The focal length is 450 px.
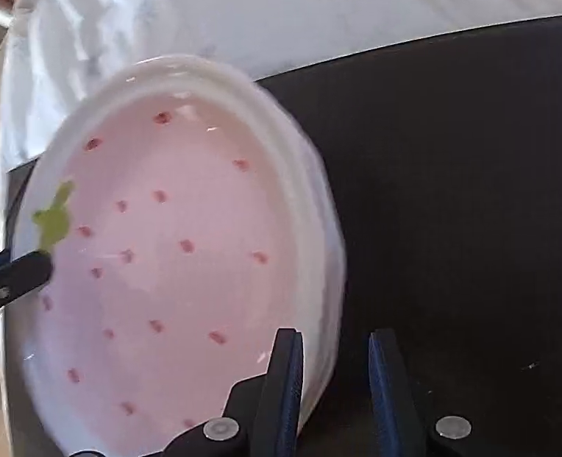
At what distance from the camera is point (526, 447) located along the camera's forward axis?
0.137 meters

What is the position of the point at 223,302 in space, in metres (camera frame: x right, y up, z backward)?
(-0.024, -0.031, -0.189)

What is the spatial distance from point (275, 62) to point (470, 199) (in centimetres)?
12.1

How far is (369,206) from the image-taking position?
18.4 centimetres

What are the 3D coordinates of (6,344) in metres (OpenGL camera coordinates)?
(-0.234, -0.096, -0.324)

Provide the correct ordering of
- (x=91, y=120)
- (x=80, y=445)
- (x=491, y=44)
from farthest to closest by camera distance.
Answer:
(x=91, y=120) → (x=80, y=445) → (x=491, y=44)

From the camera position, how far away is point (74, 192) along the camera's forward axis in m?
0.237

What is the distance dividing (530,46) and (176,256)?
18.1cm

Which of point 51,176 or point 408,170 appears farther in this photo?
point 51,176

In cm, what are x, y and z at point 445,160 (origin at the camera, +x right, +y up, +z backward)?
(6.5, 2.7, -17.0)

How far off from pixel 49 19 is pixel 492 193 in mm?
397

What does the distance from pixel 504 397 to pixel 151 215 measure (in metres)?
0.176

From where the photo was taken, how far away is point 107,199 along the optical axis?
233 mm

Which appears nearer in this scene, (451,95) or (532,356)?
(532,356)

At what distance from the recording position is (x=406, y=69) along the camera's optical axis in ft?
0.603

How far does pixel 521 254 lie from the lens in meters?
0.150

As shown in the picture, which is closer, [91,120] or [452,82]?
[452,82]

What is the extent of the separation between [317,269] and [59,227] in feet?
0.561

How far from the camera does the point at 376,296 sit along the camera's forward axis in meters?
0.177

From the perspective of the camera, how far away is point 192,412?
0.188 meters

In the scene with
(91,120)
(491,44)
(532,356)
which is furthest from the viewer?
(91,120)

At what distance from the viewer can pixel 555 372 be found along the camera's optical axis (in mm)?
137

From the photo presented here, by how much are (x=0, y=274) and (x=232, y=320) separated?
128 millimetres
